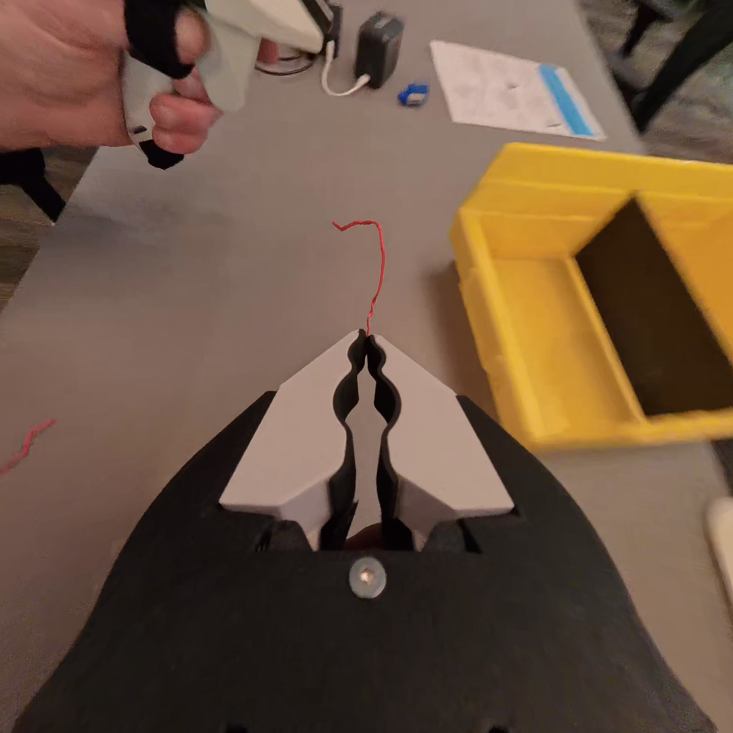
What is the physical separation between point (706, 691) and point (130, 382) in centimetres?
43.6

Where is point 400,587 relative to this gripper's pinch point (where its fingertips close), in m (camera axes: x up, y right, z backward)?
(-0.050, 0.005, 0.104)

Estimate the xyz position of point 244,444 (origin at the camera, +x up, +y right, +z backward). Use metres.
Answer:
(-0.020, -0.031, -0.078)

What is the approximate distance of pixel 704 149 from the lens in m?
2.027

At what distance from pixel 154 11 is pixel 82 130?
103 mm

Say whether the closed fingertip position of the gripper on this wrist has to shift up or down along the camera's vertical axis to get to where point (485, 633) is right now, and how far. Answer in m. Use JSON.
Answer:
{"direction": "down", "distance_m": 0.053}

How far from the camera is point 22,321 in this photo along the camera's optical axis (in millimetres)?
215

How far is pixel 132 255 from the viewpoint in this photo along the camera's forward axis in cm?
25.0

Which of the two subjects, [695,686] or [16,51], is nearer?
[16,51]

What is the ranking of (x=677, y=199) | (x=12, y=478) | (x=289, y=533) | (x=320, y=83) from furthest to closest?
(x=320, y=83) → (x=677, y=199) → (x=12, y=478) → (x=289, y=533)

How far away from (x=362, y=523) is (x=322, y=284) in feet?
0.631

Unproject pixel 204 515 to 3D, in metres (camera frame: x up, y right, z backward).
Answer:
(-0.030, -0.033, -0.062)

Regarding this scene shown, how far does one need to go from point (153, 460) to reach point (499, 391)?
237 mm

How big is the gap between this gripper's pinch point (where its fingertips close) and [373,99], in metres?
0.496

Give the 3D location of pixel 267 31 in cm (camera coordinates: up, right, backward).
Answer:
(16.7, -4.9, -15.3)

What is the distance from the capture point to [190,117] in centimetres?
20.5

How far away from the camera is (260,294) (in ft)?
0.842

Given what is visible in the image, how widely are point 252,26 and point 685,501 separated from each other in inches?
17.00

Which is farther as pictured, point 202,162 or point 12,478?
point 202,162

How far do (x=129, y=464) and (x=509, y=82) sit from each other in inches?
31.22

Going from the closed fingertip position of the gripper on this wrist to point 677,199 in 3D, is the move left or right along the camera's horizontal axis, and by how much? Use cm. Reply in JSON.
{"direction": "right", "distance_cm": 28.2}

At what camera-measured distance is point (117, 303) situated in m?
0.232

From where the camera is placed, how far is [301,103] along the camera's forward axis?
374mm

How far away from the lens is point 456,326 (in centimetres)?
27.9

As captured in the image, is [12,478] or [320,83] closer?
[12,478]

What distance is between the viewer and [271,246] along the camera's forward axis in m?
0.277

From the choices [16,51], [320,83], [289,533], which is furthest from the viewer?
[320,83]
